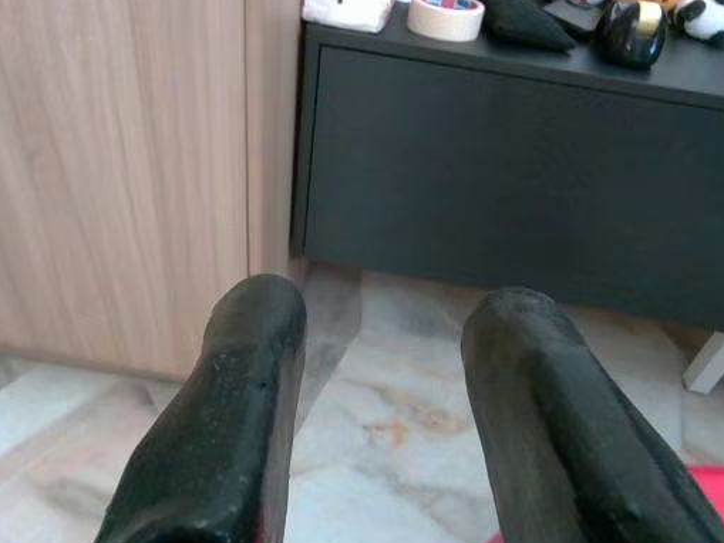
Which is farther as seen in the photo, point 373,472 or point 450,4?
point 373,472

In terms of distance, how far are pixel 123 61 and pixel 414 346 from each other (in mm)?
684

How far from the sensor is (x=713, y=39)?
32.48 inches

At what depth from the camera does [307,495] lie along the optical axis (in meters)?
0.79

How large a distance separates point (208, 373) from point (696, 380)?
1142mm

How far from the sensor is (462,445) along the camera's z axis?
2.919 ft

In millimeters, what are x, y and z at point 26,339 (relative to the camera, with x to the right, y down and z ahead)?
(-475, 96, 797)

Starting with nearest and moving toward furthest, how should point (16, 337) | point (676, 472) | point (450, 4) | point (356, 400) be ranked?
point (676, 472) → point (450, 4) → point (16, 337) → point (356, 400)

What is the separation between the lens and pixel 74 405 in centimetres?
84.7

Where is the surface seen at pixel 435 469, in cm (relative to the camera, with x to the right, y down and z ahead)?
(11.0, 29.5, 85.0)

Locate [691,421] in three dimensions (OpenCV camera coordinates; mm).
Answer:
(563, 256, 985)

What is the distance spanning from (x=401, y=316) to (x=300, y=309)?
1.00 m

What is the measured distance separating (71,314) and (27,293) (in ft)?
0.20

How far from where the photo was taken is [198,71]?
1.712ft

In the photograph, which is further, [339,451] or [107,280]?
[339,451]

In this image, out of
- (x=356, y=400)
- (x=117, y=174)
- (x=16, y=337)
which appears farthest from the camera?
(x=356, y=400)

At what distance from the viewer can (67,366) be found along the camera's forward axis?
35.07 inches

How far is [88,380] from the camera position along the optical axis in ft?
2.89

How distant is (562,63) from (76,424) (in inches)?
31.77

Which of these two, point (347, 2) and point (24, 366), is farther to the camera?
point (24, 366)

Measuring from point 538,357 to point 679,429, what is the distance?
105.5 centimetres

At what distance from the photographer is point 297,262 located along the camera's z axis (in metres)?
0.94

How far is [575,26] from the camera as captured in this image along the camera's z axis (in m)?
0.74
